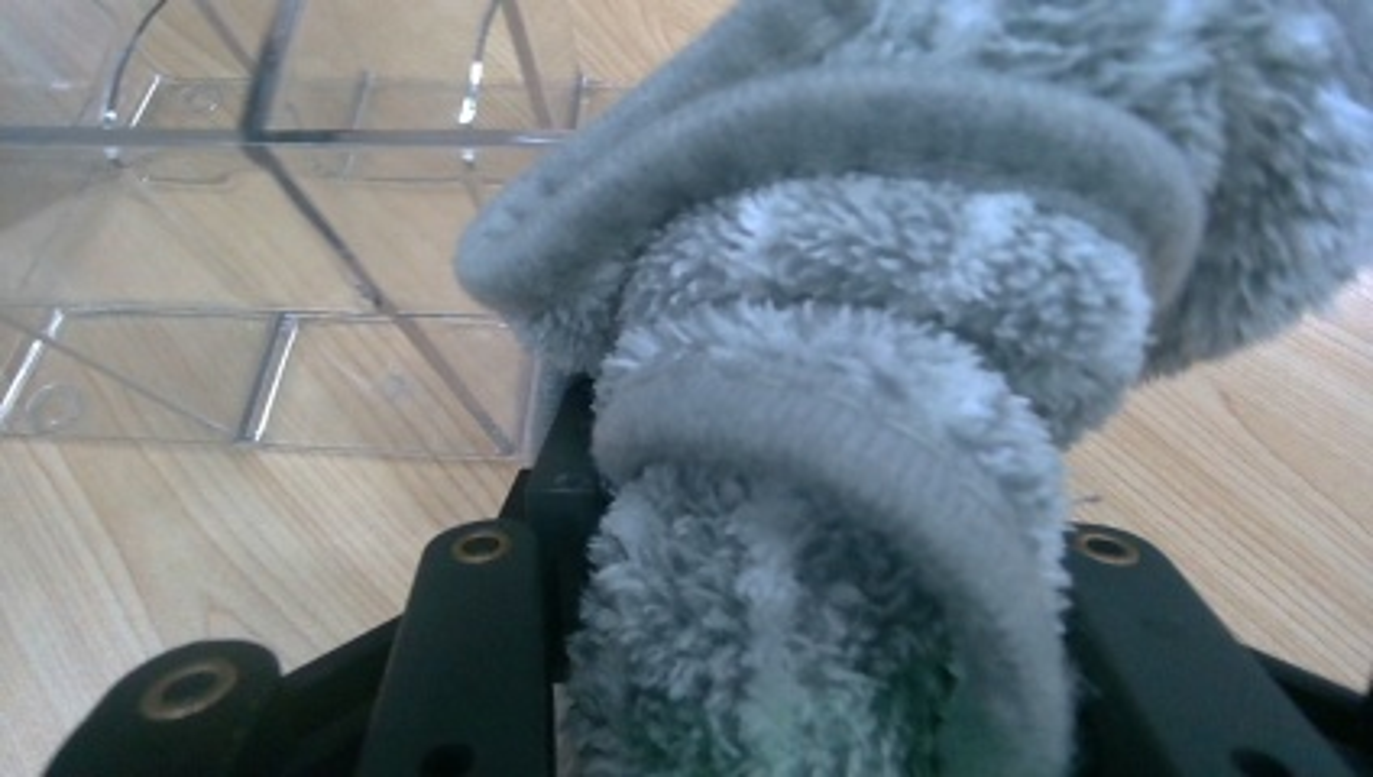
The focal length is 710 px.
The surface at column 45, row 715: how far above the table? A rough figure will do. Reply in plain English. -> Its height is 0 centimeters.
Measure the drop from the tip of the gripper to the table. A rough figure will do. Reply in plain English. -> The tips are 8 centimeters up.
